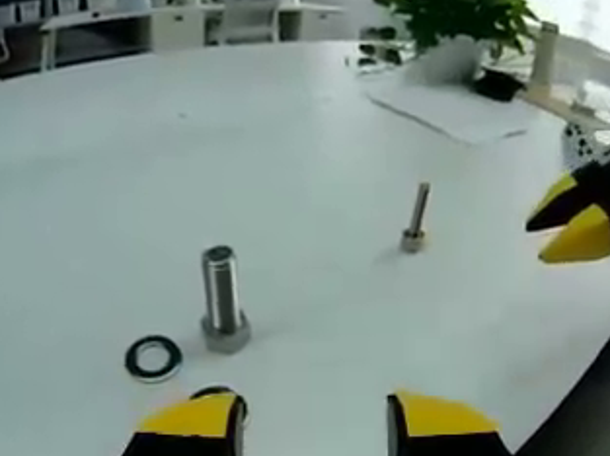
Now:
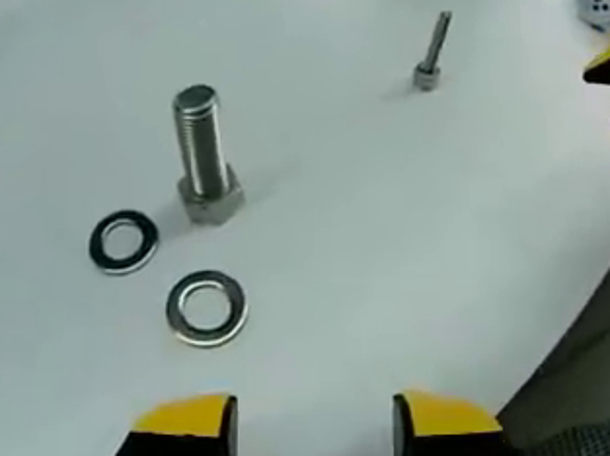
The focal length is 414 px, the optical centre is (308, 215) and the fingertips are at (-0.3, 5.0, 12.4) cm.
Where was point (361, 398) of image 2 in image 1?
out of view
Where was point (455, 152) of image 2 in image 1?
[432, 303]
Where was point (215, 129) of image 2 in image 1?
[232, 280]
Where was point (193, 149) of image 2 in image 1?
[215, 293]
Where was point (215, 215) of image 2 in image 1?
[228, 346]
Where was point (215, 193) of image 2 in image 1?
[229, 329]
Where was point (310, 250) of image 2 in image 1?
[305, 378]
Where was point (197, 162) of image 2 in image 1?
[218, 304]
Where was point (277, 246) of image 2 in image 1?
[283, 376]
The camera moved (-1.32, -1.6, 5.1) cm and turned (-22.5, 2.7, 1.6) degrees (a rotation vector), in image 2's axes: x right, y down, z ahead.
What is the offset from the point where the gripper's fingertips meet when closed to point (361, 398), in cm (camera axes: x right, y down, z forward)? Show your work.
In image 1: out of view, so can't triangulate
Depth by eye ≈ 15.9 cm
Right of the camera ≈ 2.2 cm
Down from the camera ≈ 7.6 cm
From the fingertips = (right, down, depth) - fingertips = (2.2, 7.6, 15.9) - (-0.3, 5.0, 12.4) = (2.5, 2.6, 3.5) cm
Would closing now pinch that exact spot? no
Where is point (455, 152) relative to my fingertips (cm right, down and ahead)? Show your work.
In image 1: (432, 303)
Lens distortion: small
With the camera's turn undone = (432, 303) rotated by (22.5, -2.7, -1.6) degrees = (410, 135)
Disparity in x = 410 - 455 = -45 px
Pixels from centre = 410 - 308 = 102 px
Depth = (focal length * move right - pixels from centre * move ahead) / disparity = (414 * (-1.32) - 102 * 5.1) / (-45) = (-546.48 - 520.2) / (-45) = -1066.68 / (-45) = 23.7 cm
Right of the camera ≈ 8.9 cm
Down from the camera ≈ -3.8 cm
From the fingertips = (right, down, depth) - fingertips = (8.9, -3.8, 23.7) - (-0.3, 5.0, 12.4) = (9.2, -8.8, 11.3) cm
Would closing now pinch that exact spot? no
